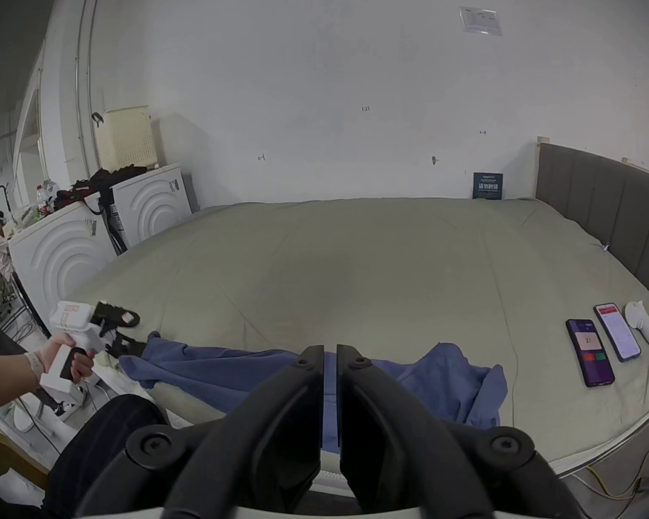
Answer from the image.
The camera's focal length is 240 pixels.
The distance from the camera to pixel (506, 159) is 975 mm.
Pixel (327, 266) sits 647 mm from the camera.
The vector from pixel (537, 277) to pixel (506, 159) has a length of 891 mm.
